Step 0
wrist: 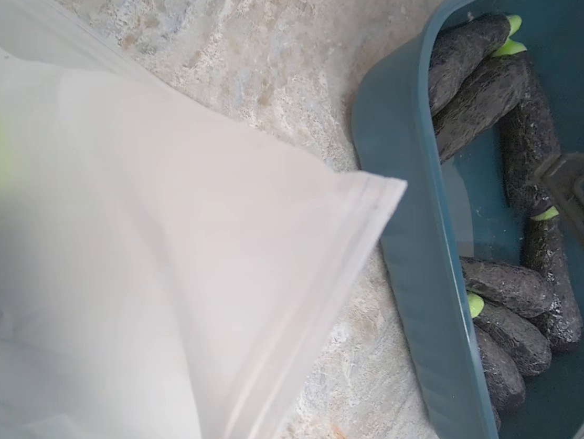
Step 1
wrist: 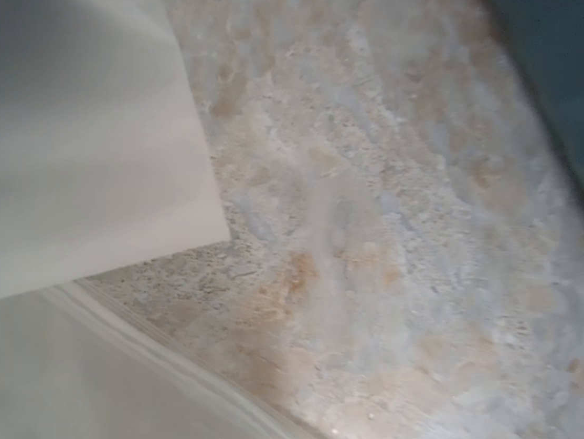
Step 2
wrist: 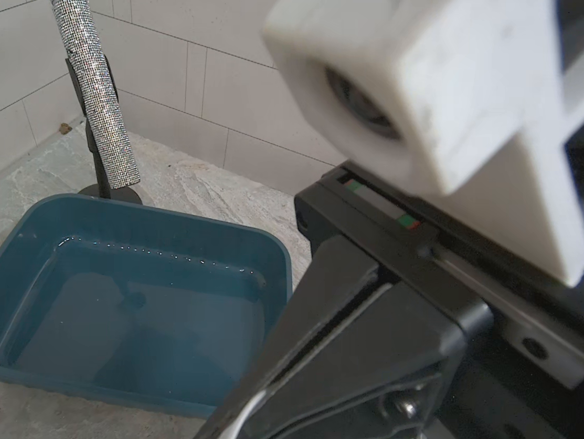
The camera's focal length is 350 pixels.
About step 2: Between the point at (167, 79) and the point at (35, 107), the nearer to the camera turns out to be the point at (35, 107).
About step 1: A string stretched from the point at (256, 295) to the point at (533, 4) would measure 119 mm.
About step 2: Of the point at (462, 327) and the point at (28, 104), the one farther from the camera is the point at (28, 104).
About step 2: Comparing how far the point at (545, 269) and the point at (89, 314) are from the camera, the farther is the point at (89, 314).
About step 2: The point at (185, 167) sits 646 mm from the camera.
